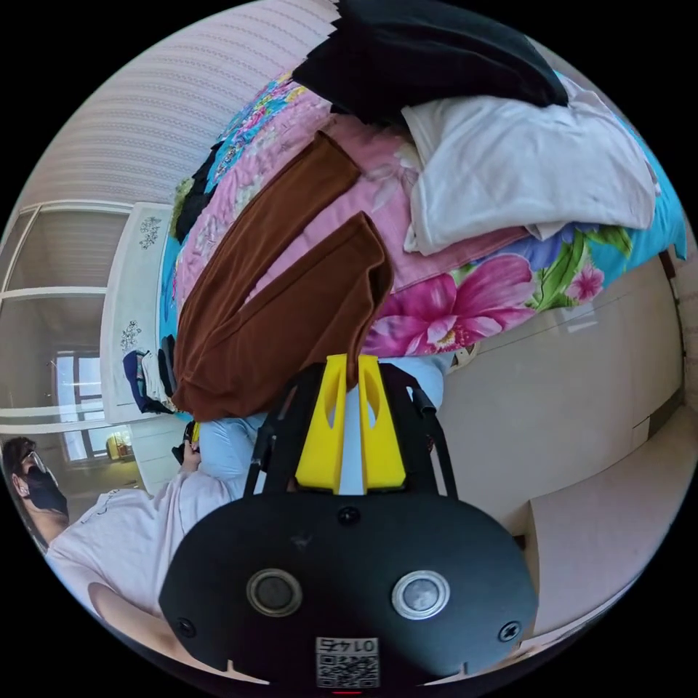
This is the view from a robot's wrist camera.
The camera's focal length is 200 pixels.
Question: Which one is deeper in the image, point (291, 209) or point (473, 279)?
Answer: The more distant is point (291, 209).

Question: Which one is deeper in the image, point (201, 335) or point (196, 201)?
Answer: The more distant is point (196, 201).

Question: Which one is deeper in the image, point (225, 257) or point (486, 228)?
Answer: The more distant is point (225, 257).

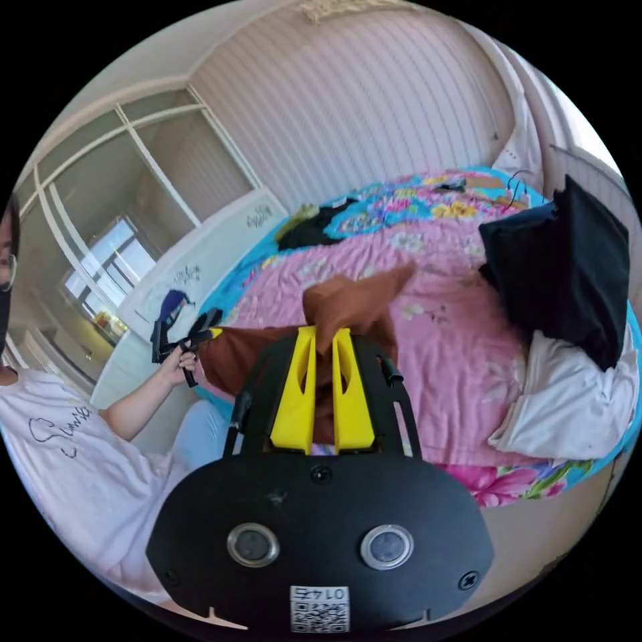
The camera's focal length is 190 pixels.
Question: Which one is deeper in the image, point (330, 183) or point (443, 430)?
Answer: The more distant is point (330, 183).

Question: Which one is deeper in the image, point (384, 208) or point (259, 203)?
Answer: The more distant is point (259, 203).

Question: Which one is deeper in the image, point (418, 363) or point (433, 181)?
Answer: The more distant is point (433, 181).

